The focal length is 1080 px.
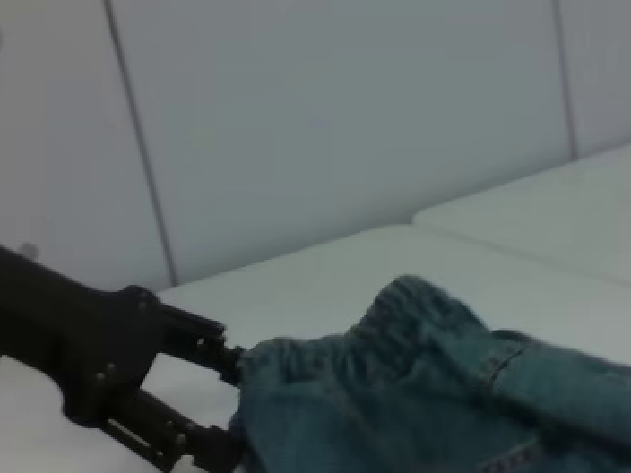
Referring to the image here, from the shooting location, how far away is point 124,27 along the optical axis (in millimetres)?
750

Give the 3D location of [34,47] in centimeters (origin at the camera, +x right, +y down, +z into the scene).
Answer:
(-18.7, -12.7, 73.1)

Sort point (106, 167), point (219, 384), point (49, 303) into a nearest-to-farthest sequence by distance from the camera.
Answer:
point (49, 303) < point (219, 384) < point (106, 167)

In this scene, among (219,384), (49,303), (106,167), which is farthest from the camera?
(106,167)

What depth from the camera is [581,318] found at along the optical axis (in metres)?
0.596

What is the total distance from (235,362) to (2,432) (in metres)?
0.155

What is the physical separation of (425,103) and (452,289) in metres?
0.222

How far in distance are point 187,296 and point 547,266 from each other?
0.839 ft

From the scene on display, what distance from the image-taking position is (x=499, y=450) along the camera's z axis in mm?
450

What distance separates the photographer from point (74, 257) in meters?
0.780

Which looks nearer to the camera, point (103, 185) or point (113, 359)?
point (113, 359)

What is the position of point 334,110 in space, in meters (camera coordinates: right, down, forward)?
(0.014, -0.097, 0.827)

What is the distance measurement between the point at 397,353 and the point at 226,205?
34.2 centimetres

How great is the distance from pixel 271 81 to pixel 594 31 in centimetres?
28.7

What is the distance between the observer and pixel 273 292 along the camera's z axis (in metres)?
0.746

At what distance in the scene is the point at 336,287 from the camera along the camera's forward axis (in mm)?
728

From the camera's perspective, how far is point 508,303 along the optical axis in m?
0.639

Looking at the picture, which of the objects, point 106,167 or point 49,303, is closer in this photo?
point 49,303

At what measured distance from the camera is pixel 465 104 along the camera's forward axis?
870 mm

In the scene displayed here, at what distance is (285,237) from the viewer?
2.756 ft

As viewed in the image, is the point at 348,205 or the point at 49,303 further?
the point at 348,205

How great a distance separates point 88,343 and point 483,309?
26.7 cm

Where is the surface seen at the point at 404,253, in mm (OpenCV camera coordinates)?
(64, 12, 777)
